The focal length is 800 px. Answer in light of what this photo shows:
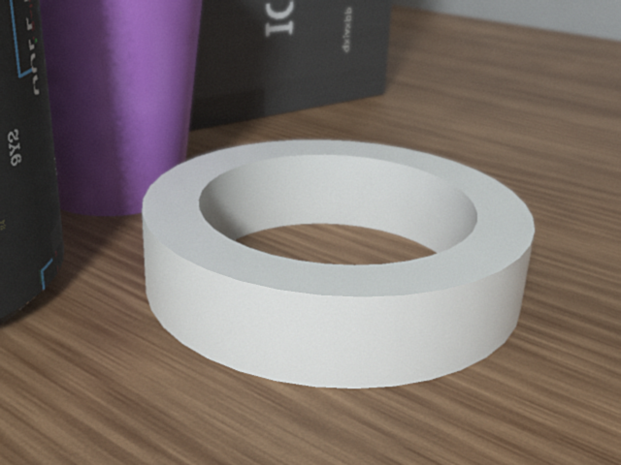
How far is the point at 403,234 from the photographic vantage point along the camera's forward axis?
256 mm

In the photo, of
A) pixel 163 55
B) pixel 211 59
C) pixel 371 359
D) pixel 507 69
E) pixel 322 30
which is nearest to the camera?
pixel 371 359

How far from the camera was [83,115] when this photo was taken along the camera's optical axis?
0.795 feet

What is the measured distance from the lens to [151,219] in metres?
0.203

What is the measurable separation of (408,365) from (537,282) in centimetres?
6.8

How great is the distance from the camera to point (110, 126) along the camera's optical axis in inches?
9.64

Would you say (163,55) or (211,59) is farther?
(211,59)

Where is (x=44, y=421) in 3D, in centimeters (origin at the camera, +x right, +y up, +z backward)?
(-5.6, -4.0, -16.6)

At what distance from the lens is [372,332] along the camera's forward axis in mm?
176

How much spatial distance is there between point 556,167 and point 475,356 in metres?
0.155

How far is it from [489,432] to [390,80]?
299 mm

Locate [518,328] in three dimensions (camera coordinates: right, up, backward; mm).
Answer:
(54, -25, -208)

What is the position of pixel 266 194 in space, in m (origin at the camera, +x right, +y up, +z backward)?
(-0.014, 0.012, -0.252)

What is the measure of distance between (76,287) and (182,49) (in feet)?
0.270

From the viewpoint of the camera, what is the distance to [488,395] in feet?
0.595

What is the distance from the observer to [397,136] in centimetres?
35.1

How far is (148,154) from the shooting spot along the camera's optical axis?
0.839 feet

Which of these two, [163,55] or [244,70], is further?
[244,70]

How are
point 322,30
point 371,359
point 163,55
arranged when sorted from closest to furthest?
point 371,359 < point 163,55 < point 322,30

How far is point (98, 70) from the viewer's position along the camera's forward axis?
0.235m

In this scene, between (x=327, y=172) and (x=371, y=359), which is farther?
(x=327, y=172)

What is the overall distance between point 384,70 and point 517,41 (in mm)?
193

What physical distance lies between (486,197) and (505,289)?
0.141 ft
